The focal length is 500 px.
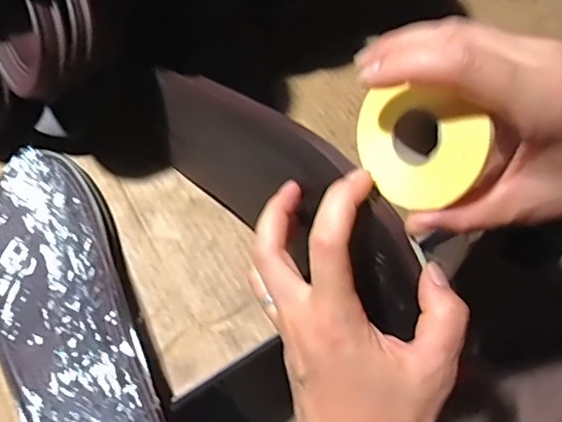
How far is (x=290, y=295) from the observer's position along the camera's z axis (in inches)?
10.19

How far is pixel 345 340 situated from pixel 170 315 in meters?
0.178

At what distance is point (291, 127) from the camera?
292mm

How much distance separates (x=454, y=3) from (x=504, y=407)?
363mm

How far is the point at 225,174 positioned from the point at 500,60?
0.205 metres

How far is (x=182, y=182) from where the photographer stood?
16.38 inches

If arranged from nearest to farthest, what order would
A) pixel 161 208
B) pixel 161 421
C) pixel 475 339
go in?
pixel 161 421 < pixel 161 208 < pixel 475 339

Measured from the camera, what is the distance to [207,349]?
36.6 centimetres

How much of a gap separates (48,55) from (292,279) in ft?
0.685

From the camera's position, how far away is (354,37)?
459mm

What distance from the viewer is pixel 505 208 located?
23.7 centimetres

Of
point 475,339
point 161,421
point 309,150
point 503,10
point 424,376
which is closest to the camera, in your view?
point 424,376

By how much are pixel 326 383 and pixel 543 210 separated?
13.2 centimetres

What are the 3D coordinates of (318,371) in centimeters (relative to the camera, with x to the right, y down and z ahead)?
(1.8, 7.9, 24.7)

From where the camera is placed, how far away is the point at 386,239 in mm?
256

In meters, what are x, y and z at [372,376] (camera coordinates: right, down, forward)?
(0.043, 0.078, 0.237)

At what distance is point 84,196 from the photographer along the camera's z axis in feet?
1.300

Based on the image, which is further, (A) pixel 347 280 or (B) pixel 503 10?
(B) pixel 503 10

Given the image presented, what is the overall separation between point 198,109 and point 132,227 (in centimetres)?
11.6

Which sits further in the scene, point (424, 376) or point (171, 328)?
point (171, 328)

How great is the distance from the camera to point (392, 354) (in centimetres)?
24.2

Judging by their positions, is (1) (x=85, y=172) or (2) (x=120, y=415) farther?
(1) (x=85, y=172)

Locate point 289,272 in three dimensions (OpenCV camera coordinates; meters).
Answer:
(0.004, 0.032, 0.263)
